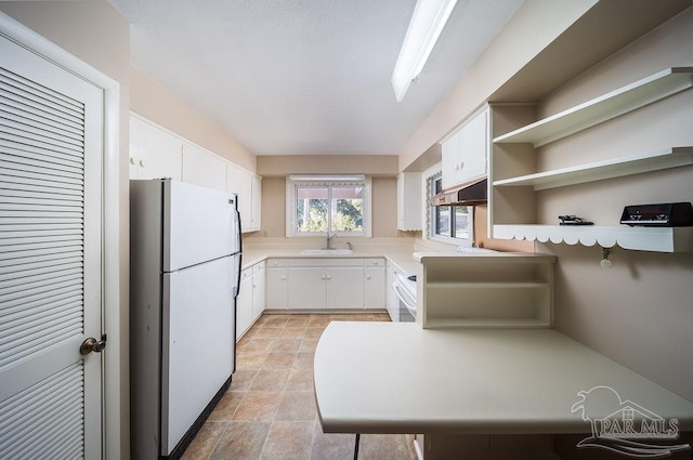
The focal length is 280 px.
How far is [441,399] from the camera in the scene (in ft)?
3.01

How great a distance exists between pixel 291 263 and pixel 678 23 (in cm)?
380

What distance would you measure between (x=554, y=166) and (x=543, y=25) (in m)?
0.66

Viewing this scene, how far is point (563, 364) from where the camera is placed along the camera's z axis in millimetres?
1137

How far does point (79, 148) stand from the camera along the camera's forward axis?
1187mm

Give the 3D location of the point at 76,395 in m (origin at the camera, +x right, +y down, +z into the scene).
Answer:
(-1.15, 0.70, 1.17)

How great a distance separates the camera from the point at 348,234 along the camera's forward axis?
15.2 ft

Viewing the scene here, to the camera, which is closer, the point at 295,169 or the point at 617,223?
the point at 617,223

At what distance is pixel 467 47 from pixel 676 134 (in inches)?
41.6

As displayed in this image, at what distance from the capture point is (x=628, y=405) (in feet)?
2.93

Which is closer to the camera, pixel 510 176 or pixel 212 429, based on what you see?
pixel 510 176

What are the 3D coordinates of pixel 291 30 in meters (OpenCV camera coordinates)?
(-0.29, -1.07, 1.48)

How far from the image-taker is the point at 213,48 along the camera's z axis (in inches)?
64.2

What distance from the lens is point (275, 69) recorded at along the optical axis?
1846 millimetres

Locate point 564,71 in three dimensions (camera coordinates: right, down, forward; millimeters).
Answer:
(1013, -734, 1285)

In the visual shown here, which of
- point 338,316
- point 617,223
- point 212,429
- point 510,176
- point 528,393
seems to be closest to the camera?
point 528,393

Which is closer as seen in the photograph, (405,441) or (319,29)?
(319,29)

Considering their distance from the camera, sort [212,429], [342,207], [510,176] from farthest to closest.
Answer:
1. [342,207]
2. [212,429]
3. [510,176]

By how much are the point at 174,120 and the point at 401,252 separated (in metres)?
3.43

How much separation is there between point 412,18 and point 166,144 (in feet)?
6.16

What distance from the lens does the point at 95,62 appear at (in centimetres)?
124

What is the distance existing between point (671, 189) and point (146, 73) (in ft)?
9.25

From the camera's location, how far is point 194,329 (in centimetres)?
173
